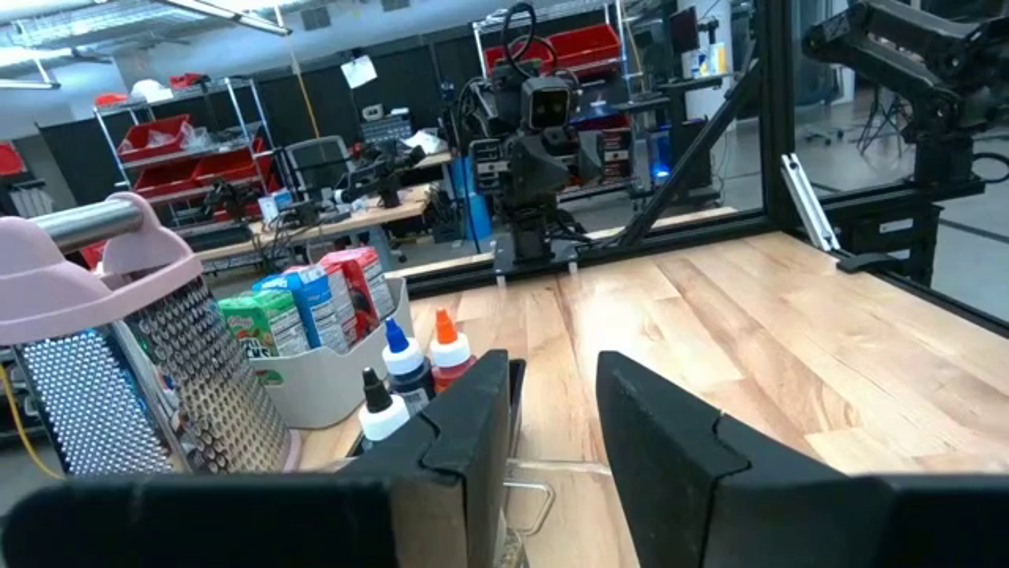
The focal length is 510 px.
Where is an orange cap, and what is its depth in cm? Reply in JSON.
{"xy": [443, 322], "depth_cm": 36.4}
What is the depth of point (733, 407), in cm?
39.0
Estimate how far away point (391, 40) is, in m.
4.552
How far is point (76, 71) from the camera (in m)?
4.459
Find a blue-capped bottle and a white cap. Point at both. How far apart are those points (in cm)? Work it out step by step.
Blue-capped bottle: at (412, 379), depth ≈ 37.1 cm
White cap: at (450, 354), depth ≈ 36.1 cm
Gap in the image plane ≈ 3.5 cm
Depth gap = 37.1 − 36.1 = 1.0 cm
Straight-line distance = √(gap in the image plane² + depth gap²) = √(3.5² + 1.0²) = 3.6 cm
